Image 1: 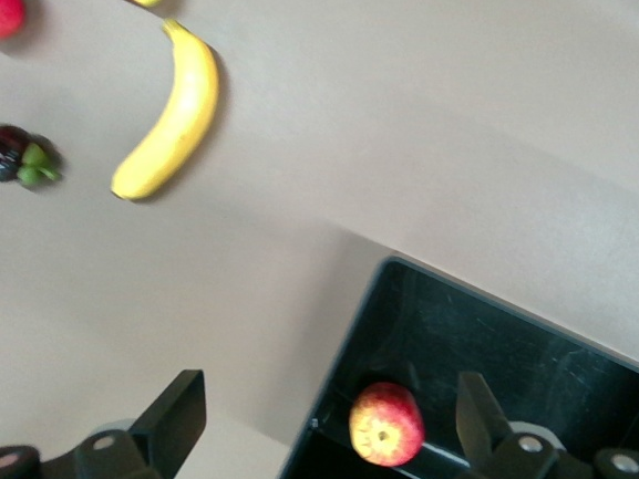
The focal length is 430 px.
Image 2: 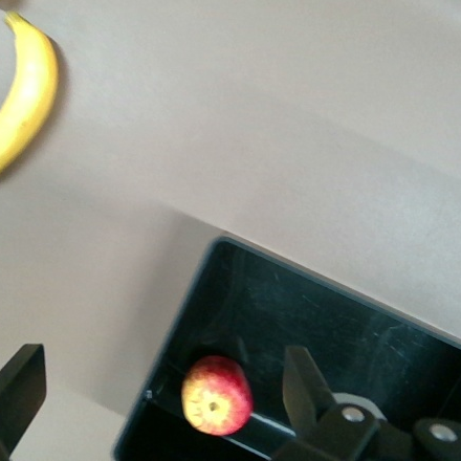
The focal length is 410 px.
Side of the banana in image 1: left.
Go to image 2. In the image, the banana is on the left.
